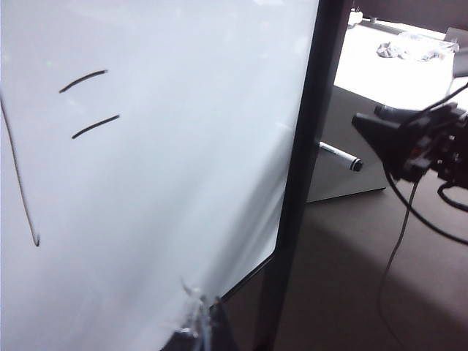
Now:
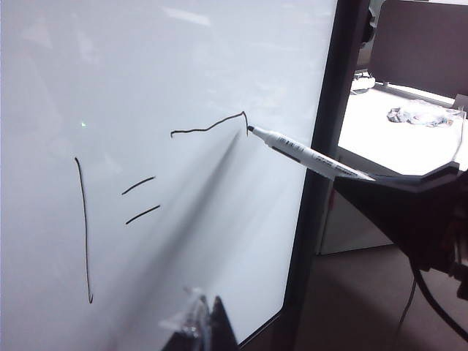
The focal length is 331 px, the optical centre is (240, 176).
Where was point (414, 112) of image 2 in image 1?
[404, 46]
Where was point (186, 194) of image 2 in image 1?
[155, 103]
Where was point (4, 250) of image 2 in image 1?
out of view
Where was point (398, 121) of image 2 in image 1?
[389, 56]
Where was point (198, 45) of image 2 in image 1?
out of view
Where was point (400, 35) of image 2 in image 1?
out of view
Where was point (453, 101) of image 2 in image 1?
[444, 35]
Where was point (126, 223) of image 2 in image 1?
[73, 137]
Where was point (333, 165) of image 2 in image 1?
moved
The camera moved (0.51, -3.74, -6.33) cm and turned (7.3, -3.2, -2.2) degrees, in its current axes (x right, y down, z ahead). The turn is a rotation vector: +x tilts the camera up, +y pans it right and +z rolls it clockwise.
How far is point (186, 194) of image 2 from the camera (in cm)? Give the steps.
In image 1: (155, 103)
Lens distortion: small
With the camera's turn undone = (155, 103) rotated by (-7.3, 3.2, 2.2) degrees = (178, 144)
Parallax in y = 144 - 194 = -50 px
Pixels from centre = 144 - 176 = -32 px
Depth = (focal length * move down - pixels from centre * move ahead) / parallax = (331 * (-3.74) - (-32) * (-6.33)) / (-50) = (-1237.94 - 202.56) / (-50) = -1440.5 / (-50) = 28.8 cm
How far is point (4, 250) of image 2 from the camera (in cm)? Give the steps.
In image 1: out of view, so can't triangulate
Estimated depth ~ 20.3 cm
